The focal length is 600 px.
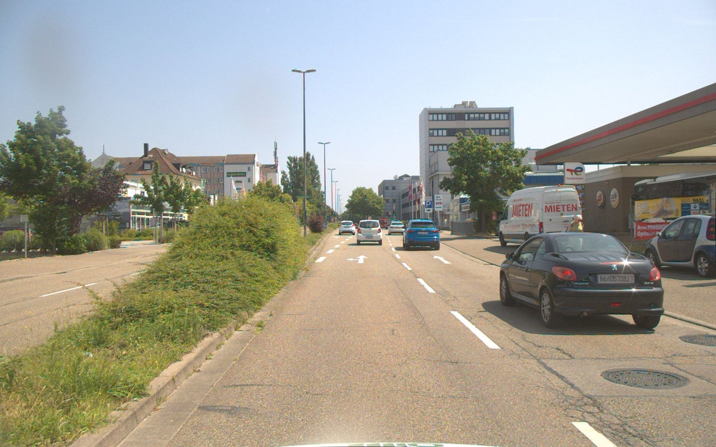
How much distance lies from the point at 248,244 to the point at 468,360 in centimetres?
618

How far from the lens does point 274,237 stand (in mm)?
12273

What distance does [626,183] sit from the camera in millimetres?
40584

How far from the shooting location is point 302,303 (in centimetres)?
1110

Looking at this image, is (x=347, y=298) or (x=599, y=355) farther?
(x=347, y=298)

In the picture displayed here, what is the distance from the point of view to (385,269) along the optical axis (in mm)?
19143

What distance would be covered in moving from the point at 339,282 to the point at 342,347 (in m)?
7.65

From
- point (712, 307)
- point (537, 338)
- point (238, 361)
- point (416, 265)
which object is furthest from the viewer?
point (416, 265)

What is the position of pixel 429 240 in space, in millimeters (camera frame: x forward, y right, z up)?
(30927, 3375, -1016)

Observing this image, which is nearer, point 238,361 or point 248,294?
point 238,361

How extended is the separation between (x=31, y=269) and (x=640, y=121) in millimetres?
26048

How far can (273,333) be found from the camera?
8.12 metres

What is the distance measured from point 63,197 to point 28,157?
2870 millimetres

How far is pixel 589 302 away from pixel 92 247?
104 feet

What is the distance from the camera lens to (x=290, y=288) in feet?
44.3

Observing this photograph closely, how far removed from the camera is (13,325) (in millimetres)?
9587

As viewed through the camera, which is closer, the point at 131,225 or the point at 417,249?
the point at 417,249

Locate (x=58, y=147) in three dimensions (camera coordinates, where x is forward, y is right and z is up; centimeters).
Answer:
(2961, -1503, 339)

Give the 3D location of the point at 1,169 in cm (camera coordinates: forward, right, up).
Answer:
(2814, -1694, 225)

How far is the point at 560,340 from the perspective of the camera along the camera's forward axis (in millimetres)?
7855

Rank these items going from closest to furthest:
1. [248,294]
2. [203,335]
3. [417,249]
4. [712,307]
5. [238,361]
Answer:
[238,361]
[203,335]
[248,294]
[712,307]
[417,249]

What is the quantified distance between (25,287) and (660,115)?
79.2ft

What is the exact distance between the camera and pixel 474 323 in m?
9.08
